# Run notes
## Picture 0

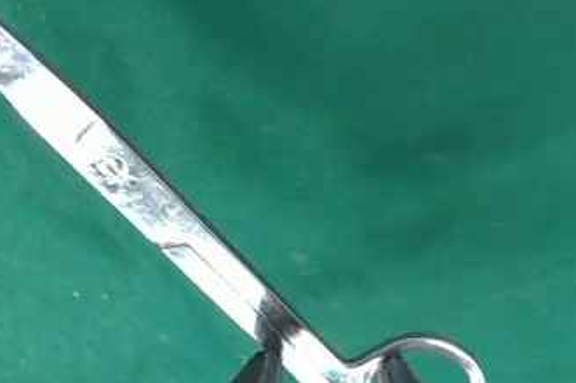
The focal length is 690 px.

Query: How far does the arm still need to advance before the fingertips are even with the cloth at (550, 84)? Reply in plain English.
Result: About 4.1 centimetres.
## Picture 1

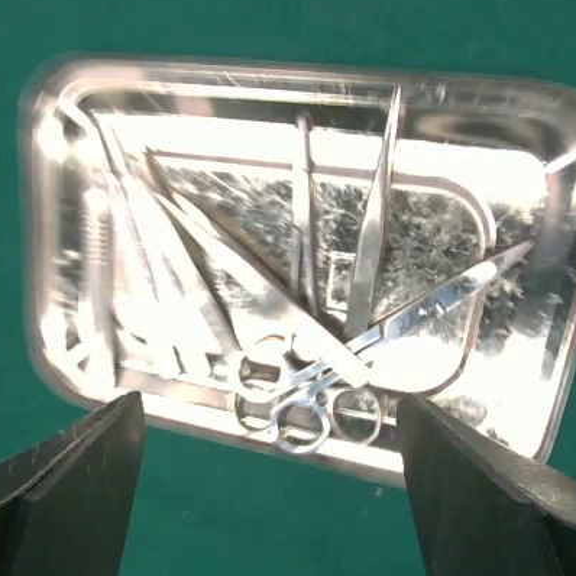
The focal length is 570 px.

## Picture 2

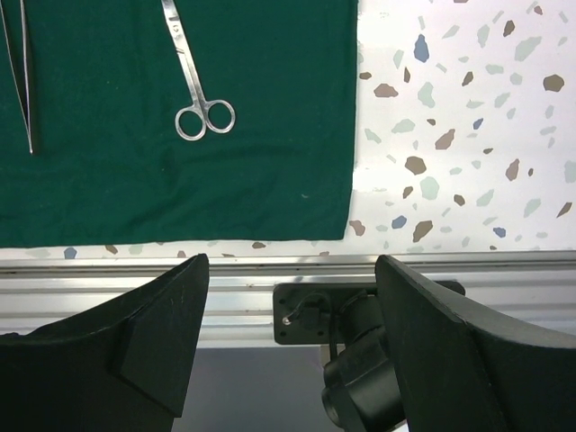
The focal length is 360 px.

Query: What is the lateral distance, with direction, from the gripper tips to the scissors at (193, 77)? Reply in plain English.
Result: Estimate: 8.5 centimetres to the left.
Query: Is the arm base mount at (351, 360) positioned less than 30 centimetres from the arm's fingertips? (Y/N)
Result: Y.
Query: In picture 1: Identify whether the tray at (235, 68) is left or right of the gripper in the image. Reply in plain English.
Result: I'd say left.
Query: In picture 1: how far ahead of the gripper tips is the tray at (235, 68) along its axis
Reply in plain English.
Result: 15.4 centimetres in the pointing direction.
